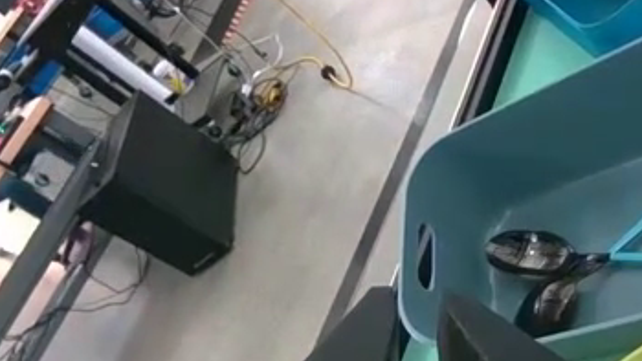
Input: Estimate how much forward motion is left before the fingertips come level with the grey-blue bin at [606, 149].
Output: 26.1 cm
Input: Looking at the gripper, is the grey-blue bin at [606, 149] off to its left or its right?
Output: right
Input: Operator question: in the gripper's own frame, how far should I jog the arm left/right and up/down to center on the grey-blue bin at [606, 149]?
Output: right by 13.9 cm, then down by 3.5 cm
